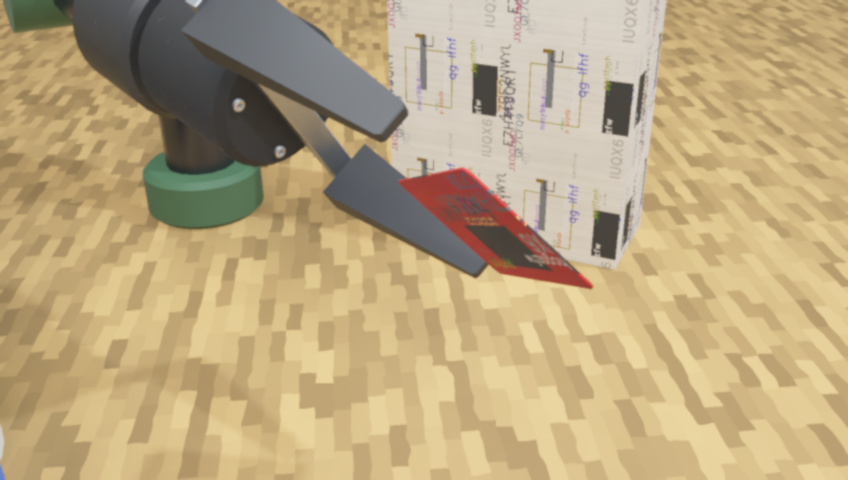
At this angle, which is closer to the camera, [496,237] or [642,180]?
[496,237]

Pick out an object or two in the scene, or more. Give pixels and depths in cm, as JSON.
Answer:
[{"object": "card", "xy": [491, 227], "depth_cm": 29.2}]

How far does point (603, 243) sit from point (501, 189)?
72mm

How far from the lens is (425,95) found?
56.5cm

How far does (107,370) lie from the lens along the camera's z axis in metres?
0.475

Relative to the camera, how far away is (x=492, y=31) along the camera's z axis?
527 mm

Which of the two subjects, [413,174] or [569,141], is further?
[413,174]

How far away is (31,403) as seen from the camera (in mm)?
451

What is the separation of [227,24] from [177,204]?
1.072 ft

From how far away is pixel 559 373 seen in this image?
1.537ft

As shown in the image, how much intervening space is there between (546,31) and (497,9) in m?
0.032

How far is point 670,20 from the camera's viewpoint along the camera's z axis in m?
1.092

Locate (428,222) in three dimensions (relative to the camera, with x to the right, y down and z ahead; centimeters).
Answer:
(0.2, -0.7, 36.9)

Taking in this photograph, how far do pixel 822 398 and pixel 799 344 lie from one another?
0.047 m

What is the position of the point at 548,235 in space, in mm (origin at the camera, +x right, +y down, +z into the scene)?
(79, -3, 571)

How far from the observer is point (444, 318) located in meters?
0.515

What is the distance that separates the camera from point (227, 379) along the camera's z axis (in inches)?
18.37

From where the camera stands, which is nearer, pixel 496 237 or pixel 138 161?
pixel 496 237
